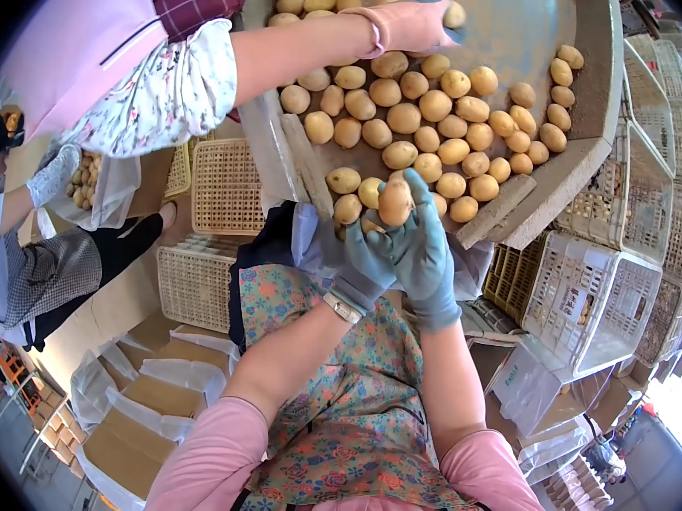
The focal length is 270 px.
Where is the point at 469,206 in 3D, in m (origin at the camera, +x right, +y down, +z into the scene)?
(0.201, -0.078, 0.375)

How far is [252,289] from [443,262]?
279 mm

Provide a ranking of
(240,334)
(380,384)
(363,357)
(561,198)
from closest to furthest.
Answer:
1. (561,198)
2. (240,334)
3. (380,384)
4. (363,357)

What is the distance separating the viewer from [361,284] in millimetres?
390

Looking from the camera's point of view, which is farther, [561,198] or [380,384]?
[380,384]

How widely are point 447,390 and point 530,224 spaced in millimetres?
266

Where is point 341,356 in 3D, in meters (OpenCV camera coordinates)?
(0.000, 0.227, 0.565)

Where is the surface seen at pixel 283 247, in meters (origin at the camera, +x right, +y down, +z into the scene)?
(-0.120, -0.018, 0.545)

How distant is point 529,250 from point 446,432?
696 millimetres

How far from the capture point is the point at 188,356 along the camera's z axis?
792mm

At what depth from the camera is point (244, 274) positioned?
39.1 centimetres

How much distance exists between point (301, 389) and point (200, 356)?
62.5cm

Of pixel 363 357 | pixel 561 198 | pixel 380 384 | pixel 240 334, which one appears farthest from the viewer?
pixel 363 357

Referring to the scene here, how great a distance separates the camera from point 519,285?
0.761 meters

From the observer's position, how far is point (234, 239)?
3.865 feet

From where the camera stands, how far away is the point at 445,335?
0.318m

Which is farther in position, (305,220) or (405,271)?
(305,220)

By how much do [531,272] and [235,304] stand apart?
0.856 metres

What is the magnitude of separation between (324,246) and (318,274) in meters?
0.136

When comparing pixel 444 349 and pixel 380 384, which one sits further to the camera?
pixel 380 384

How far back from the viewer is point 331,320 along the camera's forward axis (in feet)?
1.250

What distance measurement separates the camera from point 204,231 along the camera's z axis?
900 mm

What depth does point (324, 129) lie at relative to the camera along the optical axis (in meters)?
0.344
